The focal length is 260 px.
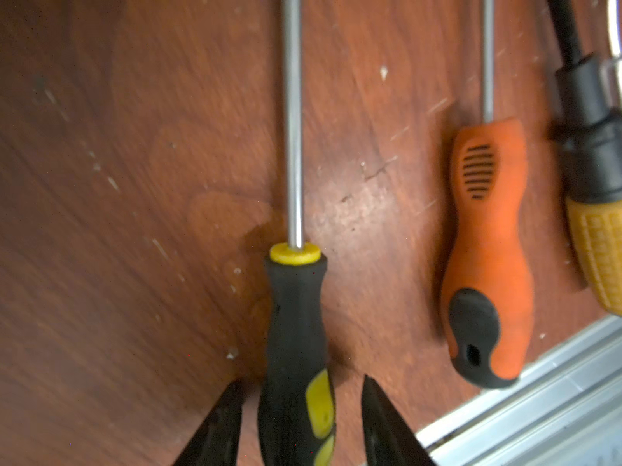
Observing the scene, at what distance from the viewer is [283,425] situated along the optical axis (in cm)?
7.5

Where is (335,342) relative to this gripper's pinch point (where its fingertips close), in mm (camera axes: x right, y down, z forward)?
(12, -14, 5)

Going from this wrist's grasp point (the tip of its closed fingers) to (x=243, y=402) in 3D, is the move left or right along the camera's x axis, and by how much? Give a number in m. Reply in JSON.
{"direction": "left", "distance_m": 0.023}

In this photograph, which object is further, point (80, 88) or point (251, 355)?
point (251, 355)

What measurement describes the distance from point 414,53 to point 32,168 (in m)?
0.10

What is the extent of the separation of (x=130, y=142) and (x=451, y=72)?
3.53 inches

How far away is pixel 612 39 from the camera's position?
84 millimetres

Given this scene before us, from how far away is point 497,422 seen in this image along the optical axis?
0.449ft

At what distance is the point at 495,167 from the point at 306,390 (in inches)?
3.11

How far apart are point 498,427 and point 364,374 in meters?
0.09

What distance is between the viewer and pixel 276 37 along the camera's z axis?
0.07 meters

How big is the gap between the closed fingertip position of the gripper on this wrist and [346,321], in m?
0.03

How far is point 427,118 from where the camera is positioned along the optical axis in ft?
0.26

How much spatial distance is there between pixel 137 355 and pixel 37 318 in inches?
1.11

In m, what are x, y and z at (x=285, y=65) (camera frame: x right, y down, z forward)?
(-0.006, -0.039, 0.066)

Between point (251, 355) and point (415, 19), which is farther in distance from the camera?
point (251, 355)

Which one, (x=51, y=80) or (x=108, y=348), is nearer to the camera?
(x=51, y=80)

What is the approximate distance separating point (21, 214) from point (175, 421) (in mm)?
78

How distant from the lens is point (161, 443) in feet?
0.31

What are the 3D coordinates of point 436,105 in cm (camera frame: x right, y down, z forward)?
(3.7, -3.6, 8.0)

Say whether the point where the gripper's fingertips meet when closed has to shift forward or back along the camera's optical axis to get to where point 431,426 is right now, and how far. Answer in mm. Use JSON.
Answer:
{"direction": "forward", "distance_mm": 33}

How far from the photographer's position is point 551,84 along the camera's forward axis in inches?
3.38

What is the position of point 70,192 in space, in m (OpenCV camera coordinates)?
(-0.061, -0.010, 0.065)

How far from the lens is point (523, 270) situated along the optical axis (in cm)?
8.1

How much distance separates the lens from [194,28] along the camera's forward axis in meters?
0.06
